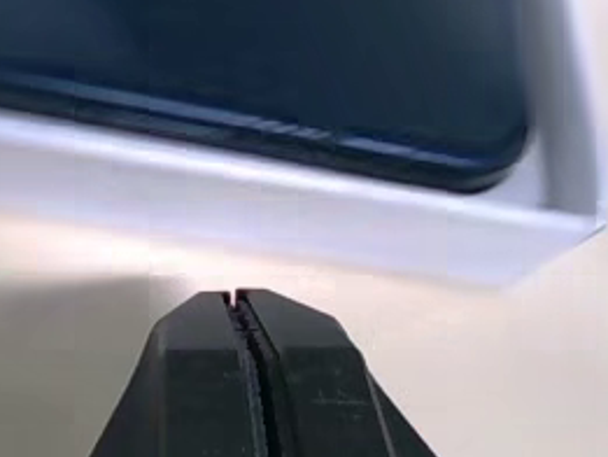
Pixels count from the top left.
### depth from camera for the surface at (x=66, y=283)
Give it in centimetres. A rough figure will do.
It's roughly 11 cm from the lens.

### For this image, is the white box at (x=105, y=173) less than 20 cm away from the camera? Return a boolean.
True

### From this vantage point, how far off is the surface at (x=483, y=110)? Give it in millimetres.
129 mm or so.

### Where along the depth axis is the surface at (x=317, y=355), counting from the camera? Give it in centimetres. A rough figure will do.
The surface at (x=317, y=355) sits about 8 cm away.

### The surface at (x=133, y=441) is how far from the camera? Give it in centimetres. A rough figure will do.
The camera is 7 cm from the surface at (x=133, y=441).

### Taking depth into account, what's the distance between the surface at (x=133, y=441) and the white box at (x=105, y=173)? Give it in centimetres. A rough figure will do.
My estimate is 5 cm.

